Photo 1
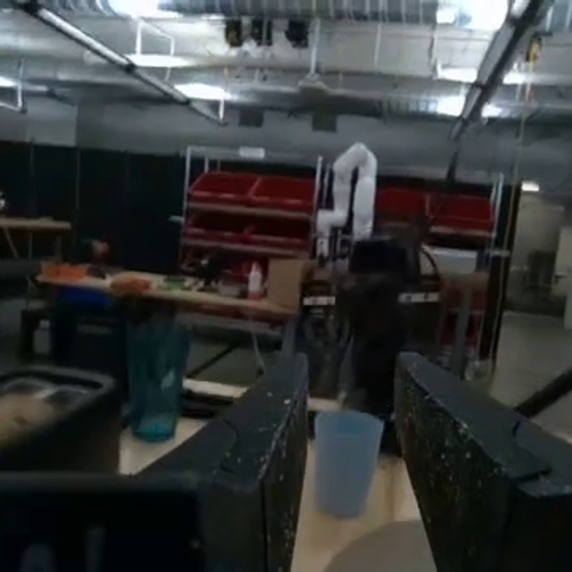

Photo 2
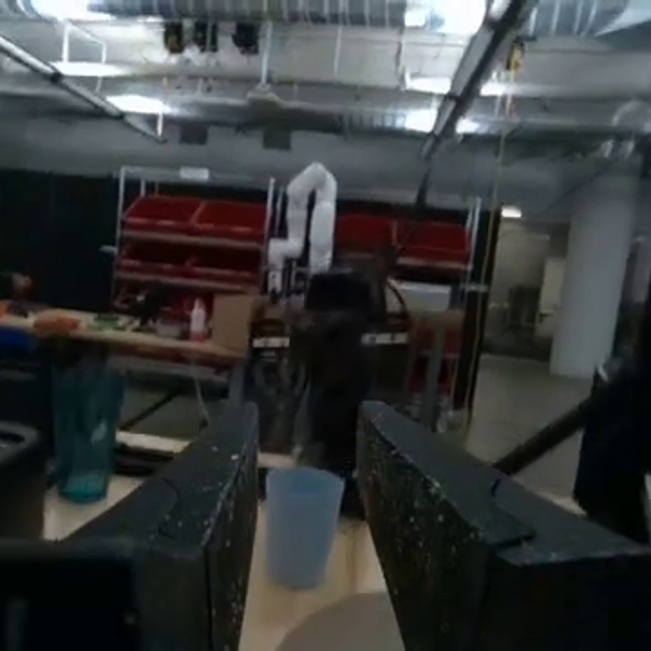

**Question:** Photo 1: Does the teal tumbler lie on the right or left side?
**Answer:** left

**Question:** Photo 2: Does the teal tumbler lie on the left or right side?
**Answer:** left

